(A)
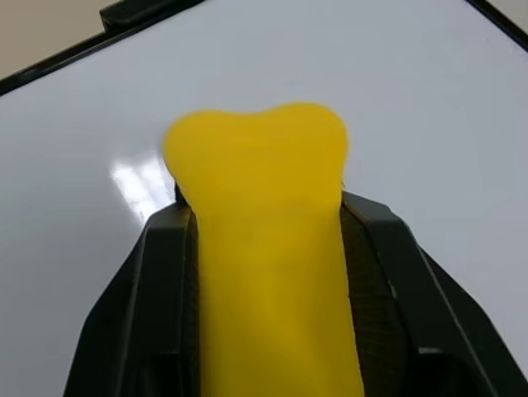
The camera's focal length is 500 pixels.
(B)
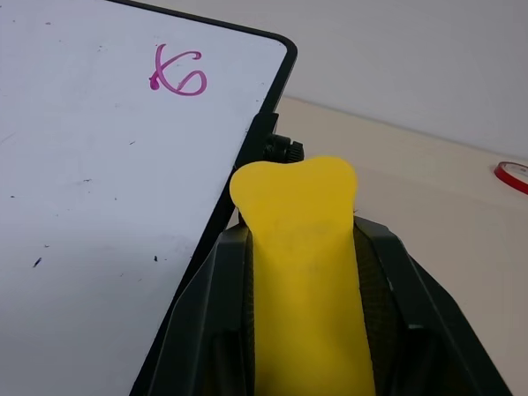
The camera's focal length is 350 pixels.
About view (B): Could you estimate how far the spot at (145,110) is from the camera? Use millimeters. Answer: Depth: 141 mm.
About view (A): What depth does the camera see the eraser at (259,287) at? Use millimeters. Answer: I'd estimate 89 mm.
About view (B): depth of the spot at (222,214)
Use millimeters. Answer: Close to 119 mm.
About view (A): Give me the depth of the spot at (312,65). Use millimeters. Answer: Estimated at 137 mm.
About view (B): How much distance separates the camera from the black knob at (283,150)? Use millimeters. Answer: About 140 mm from the camera.
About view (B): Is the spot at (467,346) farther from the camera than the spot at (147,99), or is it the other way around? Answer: I'd go with the spot at (147,99).
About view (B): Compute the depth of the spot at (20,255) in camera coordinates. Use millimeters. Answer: Approximately 113 mm.
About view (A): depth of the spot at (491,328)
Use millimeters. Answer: I'd say 70 mm.
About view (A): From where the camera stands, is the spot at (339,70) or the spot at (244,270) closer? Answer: The spot at (244,270), I think.
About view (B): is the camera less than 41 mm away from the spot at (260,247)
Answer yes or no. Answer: No.
